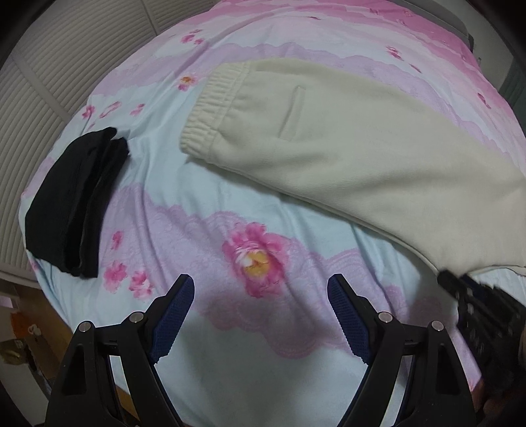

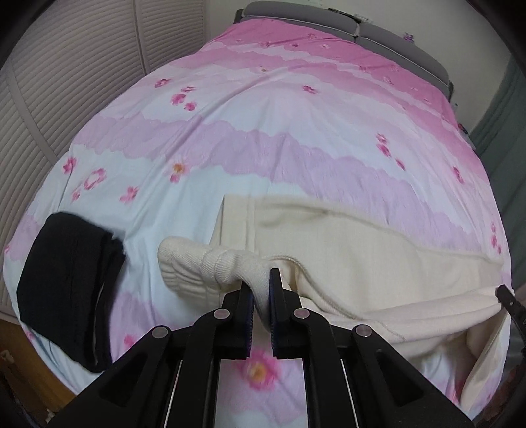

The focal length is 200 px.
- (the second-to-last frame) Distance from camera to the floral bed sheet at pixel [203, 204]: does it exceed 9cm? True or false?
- true
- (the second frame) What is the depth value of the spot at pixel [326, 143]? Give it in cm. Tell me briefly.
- 38.5cm or so.
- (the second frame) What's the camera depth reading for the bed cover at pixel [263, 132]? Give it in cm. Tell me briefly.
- Maybe 39.2cm.
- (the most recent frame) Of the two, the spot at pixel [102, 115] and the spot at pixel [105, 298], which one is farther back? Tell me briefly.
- Probably the spot at pixel [102, 115].
